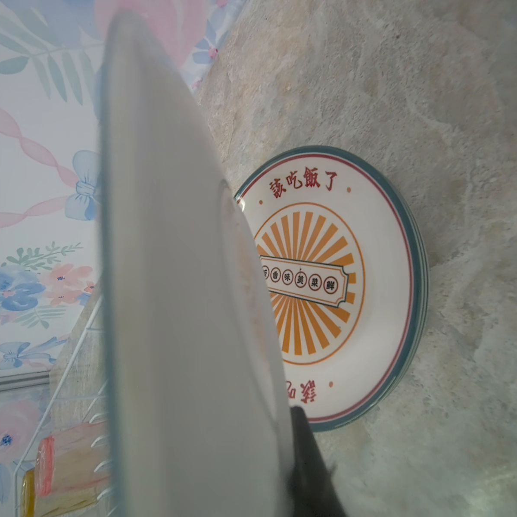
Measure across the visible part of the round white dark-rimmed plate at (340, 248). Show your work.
Actual size ≈ 17.1 cm
Edge pixels: (310, 146), (376, 402)
Size in the image = √((376 − 310)² + (402 − 146)²) = 264 px
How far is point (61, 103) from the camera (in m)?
0.399
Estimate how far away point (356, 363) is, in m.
0.195
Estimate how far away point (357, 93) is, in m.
0.240
